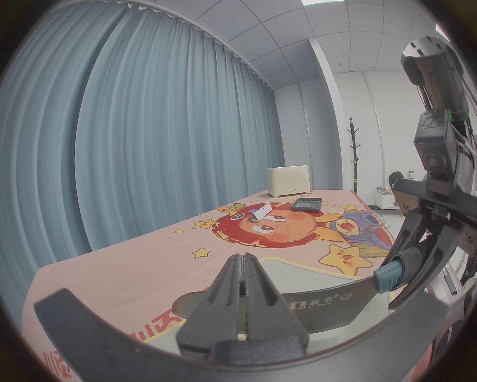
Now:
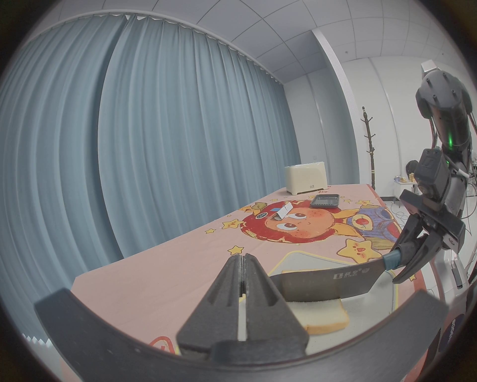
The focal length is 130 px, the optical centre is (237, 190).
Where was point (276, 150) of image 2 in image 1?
[261, 154]
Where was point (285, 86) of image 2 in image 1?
[276, 92]
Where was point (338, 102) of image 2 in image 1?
[326, 112]
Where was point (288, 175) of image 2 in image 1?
[270, 177]
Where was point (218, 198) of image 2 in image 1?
[197, 198]
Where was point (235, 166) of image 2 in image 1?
[218, 166]
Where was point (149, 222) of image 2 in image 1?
[122, 219]
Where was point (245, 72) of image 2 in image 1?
[237, 74]
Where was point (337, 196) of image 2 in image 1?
[319, 200]
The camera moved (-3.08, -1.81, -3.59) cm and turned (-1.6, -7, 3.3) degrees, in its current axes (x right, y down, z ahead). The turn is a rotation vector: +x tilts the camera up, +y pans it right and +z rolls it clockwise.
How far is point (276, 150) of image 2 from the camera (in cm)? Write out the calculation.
In image 1: (261, 154)
Lens distortion: small
Corrected for the turn = (261, 154) rotated by (1.6, 7, -3.3) degrees = (276, 147)
Disparity in y = 147 - 150 = -3 px, too small to triangulate
Depth by eye: about 195.6 cm
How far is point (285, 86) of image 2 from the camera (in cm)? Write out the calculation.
In image 1: (276, 92)
Lens distortion: too large to triangulate
Depth by eye: about 244.2 cm
